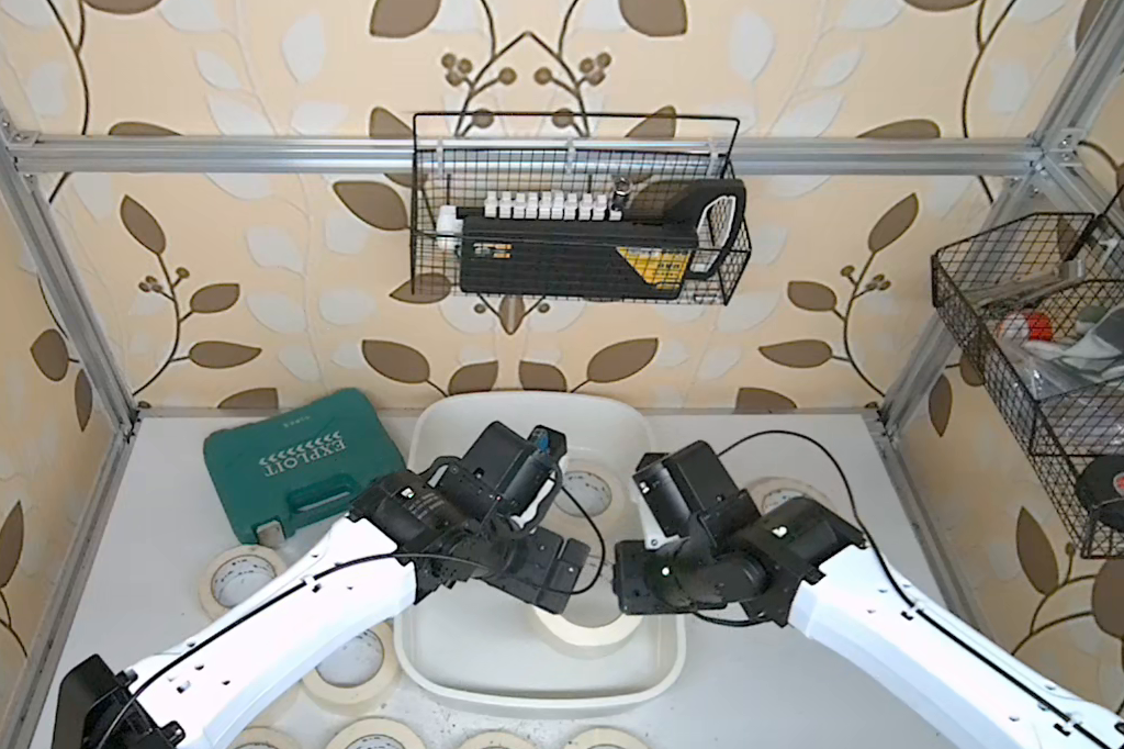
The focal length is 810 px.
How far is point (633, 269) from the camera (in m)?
0.871
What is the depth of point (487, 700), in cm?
85.0
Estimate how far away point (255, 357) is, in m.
1.192
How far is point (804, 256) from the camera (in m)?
1.067
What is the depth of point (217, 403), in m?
1.268
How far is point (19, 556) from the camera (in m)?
1.009
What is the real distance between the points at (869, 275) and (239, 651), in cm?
99.3
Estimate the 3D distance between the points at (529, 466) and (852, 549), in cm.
22.8
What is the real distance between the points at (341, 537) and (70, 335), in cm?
79.5
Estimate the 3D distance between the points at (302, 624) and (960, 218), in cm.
99.4
